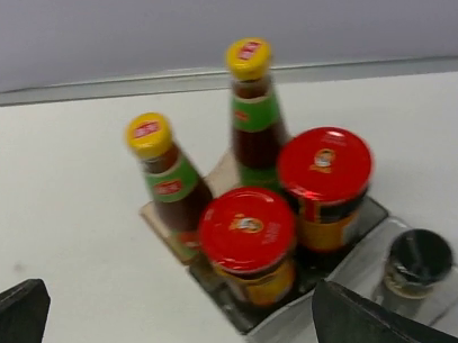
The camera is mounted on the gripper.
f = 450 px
The width of the red-lidded jar @ (247, 225) is 6.1 cm.
